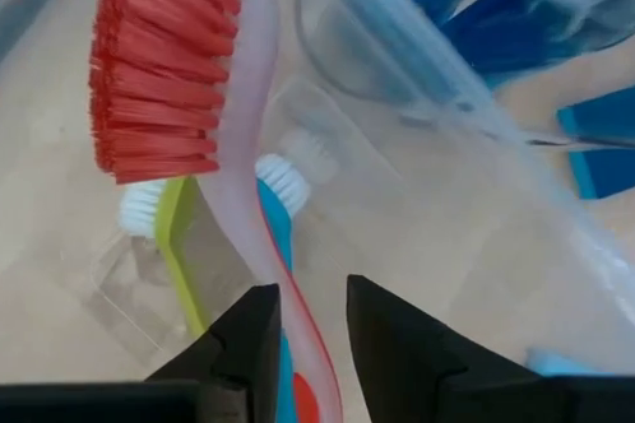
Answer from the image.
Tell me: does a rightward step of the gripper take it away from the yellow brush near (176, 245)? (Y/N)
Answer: Y
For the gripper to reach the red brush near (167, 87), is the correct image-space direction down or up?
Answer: up
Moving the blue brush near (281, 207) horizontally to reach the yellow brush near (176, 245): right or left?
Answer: left
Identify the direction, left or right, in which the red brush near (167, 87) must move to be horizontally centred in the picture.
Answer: right
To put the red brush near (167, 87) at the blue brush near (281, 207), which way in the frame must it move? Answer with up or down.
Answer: down
